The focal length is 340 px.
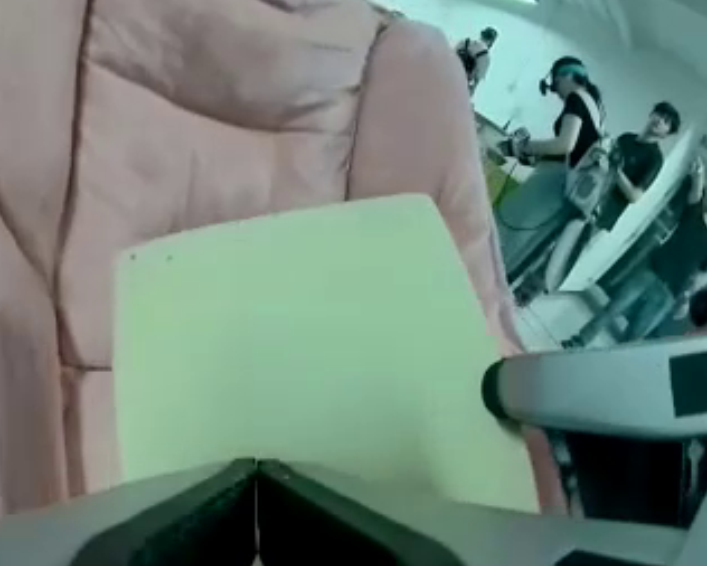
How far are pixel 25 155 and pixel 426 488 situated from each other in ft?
1.00

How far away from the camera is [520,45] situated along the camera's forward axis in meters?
3.46

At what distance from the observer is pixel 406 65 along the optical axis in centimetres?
43.6

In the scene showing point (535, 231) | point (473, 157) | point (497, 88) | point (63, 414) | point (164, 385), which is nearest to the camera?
point (164, 385)

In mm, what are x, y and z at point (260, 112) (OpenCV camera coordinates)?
(-96, -195, 352)

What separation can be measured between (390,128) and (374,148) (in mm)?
34

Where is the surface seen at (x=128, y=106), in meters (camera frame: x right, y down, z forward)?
(-0.197, -0.171, 0.246)

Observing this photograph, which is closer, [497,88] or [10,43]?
[10,43]

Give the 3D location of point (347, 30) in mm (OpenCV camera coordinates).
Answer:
(10, -314, 376)

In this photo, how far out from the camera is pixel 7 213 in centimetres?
14.8

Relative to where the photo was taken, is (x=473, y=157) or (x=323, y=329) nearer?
(x=323, y=329)

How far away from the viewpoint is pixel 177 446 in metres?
0.10

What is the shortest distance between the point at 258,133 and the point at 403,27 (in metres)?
0.28

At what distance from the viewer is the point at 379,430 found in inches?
4.63

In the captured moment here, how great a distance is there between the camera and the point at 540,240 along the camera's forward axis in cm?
182.4

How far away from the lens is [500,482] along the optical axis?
120 mm

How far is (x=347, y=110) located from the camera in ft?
1.40

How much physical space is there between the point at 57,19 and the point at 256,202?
0.27m

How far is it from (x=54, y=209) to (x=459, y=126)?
1.548 feet

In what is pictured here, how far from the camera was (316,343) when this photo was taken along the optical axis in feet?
0.41

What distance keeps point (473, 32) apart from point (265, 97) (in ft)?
14.61

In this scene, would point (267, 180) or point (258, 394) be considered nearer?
point (258, 394)

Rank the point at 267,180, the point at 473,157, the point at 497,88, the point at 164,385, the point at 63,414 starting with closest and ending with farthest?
the point at 164,385 → the point at 63,414 → the point at 267,180 → the point at 473,157 → the point at 497,88
